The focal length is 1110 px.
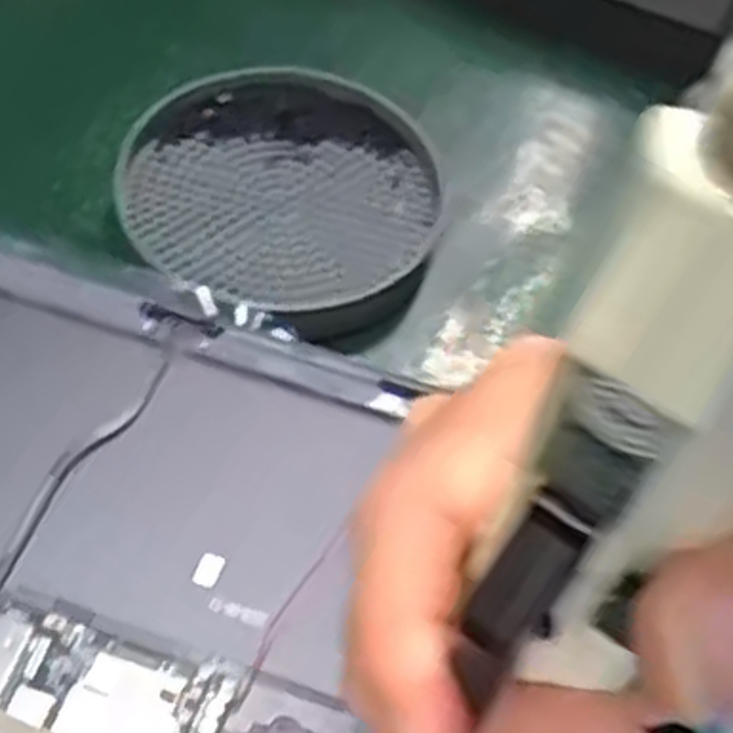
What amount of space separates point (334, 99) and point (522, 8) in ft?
0.34

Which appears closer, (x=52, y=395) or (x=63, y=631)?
(x=63, y=631)

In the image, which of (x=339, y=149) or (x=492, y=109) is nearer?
(x=339, y=149)

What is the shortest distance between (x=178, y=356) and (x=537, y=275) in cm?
14.0

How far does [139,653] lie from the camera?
0.29 m

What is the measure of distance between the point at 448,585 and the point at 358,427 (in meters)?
0.18

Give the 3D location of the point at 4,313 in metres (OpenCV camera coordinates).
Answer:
(-0.113, -0.017, 0.345)

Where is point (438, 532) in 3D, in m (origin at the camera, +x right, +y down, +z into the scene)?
(0.011, 0.025, 0.166)

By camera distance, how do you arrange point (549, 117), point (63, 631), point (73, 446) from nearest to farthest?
point (63, 631) → point (73, 446) → point (549, 117)

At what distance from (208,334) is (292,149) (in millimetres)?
108

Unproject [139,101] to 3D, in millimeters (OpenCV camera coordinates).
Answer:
(-91, -104, 458)

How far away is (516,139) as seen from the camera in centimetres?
46.5

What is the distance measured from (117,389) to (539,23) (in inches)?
10.12

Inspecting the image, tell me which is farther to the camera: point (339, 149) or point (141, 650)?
point (339, 149)

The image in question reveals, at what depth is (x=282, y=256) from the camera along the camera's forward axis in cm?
39.9

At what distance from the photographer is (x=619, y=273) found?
41.2 centimetres

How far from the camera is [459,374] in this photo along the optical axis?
1.273 ft

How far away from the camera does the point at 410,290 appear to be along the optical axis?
0.40m

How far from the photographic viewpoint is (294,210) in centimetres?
41.0

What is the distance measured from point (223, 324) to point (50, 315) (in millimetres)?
54

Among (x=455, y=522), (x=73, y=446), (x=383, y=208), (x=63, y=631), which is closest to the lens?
(x=455, y=522)

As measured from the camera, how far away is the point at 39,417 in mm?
329

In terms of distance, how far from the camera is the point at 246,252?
1.310 ft
